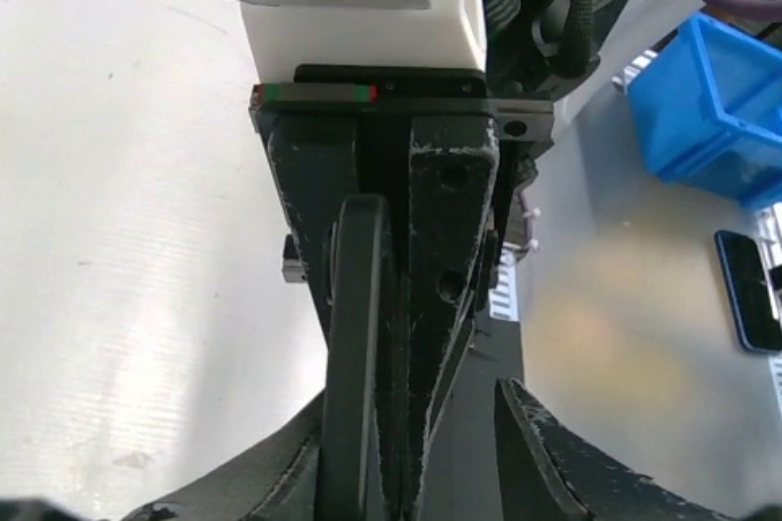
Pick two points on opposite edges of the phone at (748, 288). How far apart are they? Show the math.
Physical span ≈ 14.9 cm
Opposite edges: (735, 232), (764, 352)
Span in the image = √((764 - 735)² + (352 - 232)²) = 123 px
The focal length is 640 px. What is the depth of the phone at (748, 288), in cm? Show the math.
Distance from the camera = focal length × physical span / span in the image = 640 × 14.9 / 123 = 77.5 cm
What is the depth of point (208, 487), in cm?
8.5
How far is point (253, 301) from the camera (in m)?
0.451
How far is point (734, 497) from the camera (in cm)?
60.7
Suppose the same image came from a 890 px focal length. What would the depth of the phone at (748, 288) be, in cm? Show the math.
Distance from the camera = focal length × physical span / span in the image = 890 × 14.9 / 123 = 107.8 cm
